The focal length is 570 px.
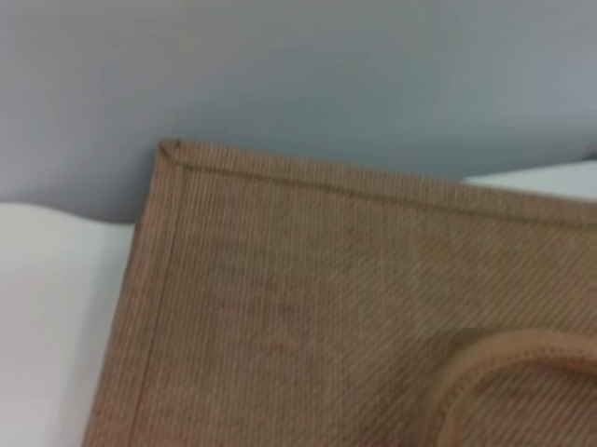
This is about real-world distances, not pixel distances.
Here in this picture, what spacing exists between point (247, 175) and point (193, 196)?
36mm

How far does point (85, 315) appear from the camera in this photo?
0.33 metres

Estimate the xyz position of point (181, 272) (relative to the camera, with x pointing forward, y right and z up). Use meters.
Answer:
(0.322, -0.063, -0.026)

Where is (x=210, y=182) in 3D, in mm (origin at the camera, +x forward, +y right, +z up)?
(349, -50, 27)

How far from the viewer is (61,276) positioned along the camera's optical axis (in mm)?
337

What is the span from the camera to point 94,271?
1.118 feet

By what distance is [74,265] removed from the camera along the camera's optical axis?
1.121ft

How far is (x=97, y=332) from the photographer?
319 millimetres

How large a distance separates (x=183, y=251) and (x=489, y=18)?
0.22m

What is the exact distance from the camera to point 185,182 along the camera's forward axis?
34.7 cm

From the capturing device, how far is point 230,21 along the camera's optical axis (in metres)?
0.29

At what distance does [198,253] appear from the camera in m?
0.33

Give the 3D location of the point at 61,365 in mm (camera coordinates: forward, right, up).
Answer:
(307, -124, -75)

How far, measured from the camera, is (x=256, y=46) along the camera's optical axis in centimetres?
30.9
